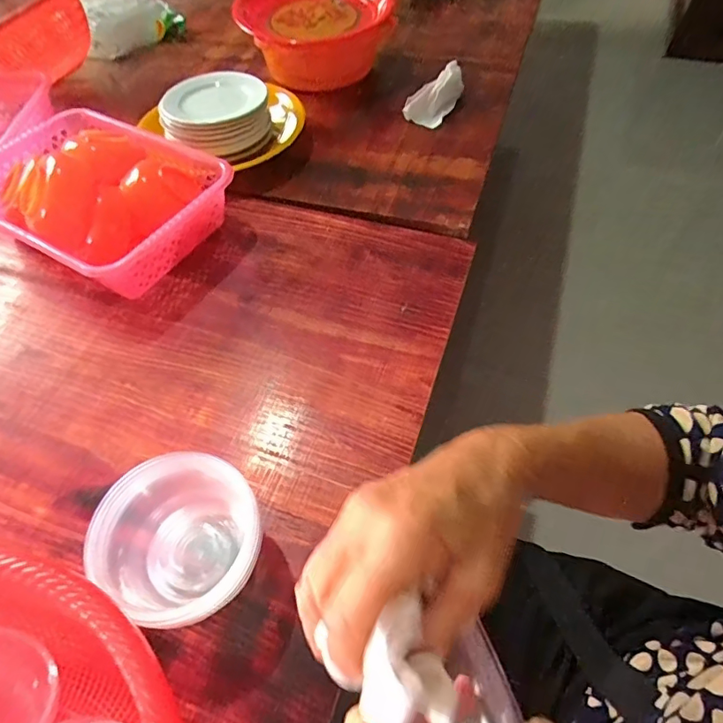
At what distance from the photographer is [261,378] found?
0.513m

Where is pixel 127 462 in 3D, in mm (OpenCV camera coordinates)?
(-217, 94, 462)

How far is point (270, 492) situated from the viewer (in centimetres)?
44.4

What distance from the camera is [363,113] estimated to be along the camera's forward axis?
764 mm

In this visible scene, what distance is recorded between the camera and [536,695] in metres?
0.375

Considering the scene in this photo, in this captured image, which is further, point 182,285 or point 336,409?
point 182,285

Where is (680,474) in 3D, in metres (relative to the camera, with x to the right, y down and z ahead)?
(0.196, 0.069, 0.306)

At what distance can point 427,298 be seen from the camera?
0.562 meters

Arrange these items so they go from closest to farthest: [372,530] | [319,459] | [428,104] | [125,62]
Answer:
[372,530], [319,459], [428,104], [125,62]

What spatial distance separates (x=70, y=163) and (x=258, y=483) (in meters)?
0.419

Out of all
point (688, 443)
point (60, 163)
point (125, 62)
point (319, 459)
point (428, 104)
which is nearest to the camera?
point (688, 443)

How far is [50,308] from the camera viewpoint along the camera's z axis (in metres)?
0.585

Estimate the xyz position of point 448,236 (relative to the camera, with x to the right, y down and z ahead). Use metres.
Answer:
(0.108, -0.155, 0.617)

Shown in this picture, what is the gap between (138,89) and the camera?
878 millimetres

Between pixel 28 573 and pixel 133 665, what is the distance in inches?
3.59

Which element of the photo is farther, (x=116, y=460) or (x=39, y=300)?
(x=39, y=300)

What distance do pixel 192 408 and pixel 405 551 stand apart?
0.354 metres

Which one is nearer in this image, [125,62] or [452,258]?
[452,258]

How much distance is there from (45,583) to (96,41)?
989 mm

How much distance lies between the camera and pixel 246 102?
2.289 feet

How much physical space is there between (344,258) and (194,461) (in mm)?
323

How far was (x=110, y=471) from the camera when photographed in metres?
0.460

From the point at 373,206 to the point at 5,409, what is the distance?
1.559ft
